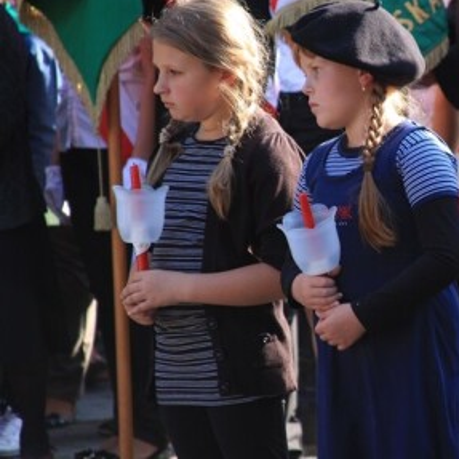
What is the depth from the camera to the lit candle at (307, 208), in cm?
768.4
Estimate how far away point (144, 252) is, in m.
8.789
